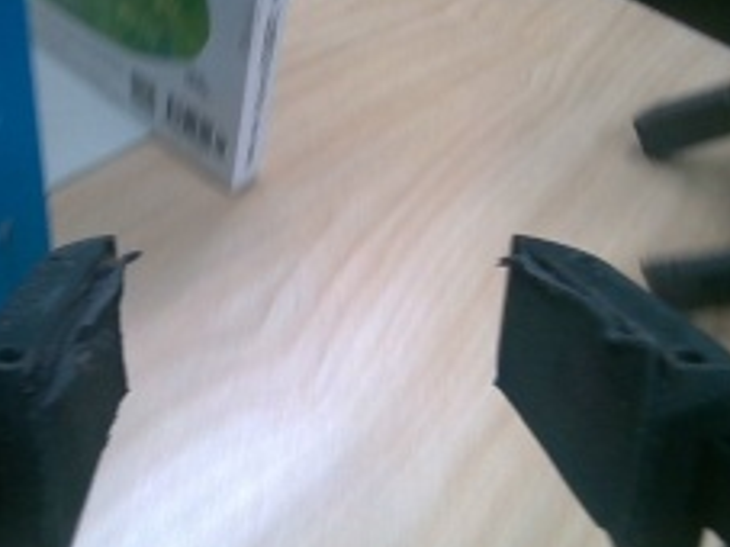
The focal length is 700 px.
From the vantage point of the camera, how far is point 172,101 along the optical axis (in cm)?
25.3

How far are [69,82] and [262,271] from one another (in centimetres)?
12.2

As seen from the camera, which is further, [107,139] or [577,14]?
[577,14]

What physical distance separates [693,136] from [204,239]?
221mm

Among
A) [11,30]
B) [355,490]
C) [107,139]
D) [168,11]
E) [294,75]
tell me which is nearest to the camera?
[11,30]

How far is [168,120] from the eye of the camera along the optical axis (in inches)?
10.21

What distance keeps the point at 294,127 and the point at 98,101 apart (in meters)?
0.083

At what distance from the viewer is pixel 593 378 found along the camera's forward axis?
3.33 inches

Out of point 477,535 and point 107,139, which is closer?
point 477,535

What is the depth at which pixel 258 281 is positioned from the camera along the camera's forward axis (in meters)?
0.240

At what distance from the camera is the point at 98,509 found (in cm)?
17.8

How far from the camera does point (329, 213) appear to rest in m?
0.268

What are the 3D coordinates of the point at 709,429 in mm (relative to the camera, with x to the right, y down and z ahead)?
(33, 15, 76)

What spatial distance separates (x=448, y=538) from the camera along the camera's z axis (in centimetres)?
20.3

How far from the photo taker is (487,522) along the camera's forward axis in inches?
8.27

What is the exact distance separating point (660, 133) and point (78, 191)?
9.89 inches

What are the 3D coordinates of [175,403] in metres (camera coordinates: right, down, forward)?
(-0.057, 0.039, 0.203)

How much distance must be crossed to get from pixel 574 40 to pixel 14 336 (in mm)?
388

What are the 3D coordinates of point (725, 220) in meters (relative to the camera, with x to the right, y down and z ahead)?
(0.152, -0.023, 0.330)

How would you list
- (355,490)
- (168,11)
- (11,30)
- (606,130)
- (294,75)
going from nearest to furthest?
(11,30), (355,490), (168,11), (294,75), (606,130)

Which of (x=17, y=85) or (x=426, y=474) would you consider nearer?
(x=17, y=85)

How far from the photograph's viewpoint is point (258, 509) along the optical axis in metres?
0.192

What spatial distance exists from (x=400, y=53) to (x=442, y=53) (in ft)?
0.076
